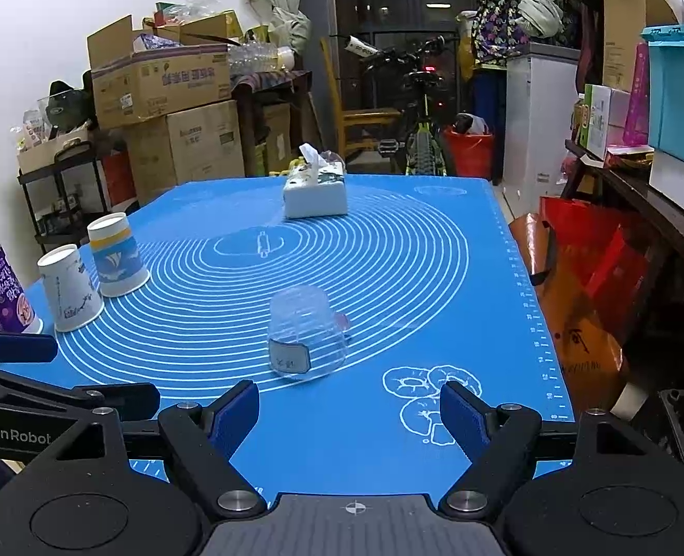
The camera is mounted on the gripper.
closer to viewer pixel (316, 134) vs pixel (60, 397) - Pixel (60, 397)
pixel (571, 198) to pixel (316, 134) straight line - 1.60 meters
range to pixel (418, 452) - 0.21 meters
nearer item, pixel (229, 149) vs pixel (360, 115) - Pixel (229, 149)
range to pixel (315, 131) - 2.28 meters
